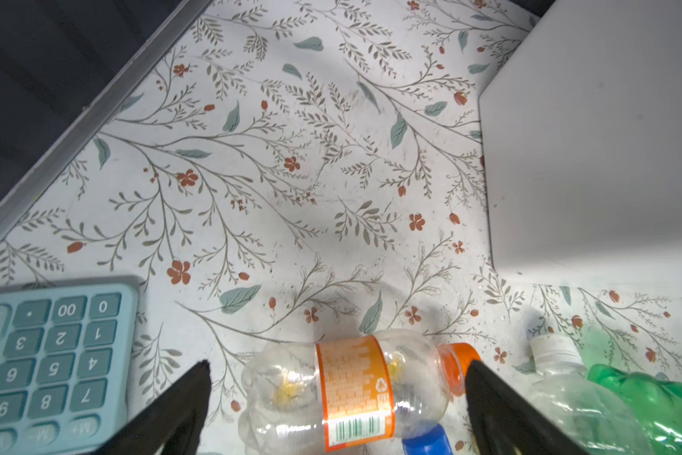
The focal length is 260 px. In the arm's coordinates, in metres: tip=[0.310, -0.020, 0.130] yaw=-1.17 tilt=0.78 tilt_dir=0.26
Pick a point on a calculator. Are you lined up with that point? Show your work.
Calculator: at (52, 338)
Spot straight below the gripper: (319, 352)
Offset right in the image ≈ -0.172 m
Offset up in the image ≈ 0.009 m
Image right, in the arm's axes = (cos(yaw), sin(yaw)) = (cos(-1.17), sin(-1.17)) = (0.390, -0.921)
Image up, in the arm's axes = (-sin(yaw), cos(yaw)) = (0.921, 0.390)
Move = offset right × image right + offset up × image up = -0.172 × (0.390, -0.921) + 0.009 × (0.921, 0.390) = (-0.059, 0.162) m
New position = tip + move = (0.310, -0.020) + (-0.059, 0.162) = (0.251, 0.142) m
Distance to move = √((-0.059)² + 0.162²) = 0.172 m
Lined up (within 0.02 m)? 0.172 ≥ 0.02, so no
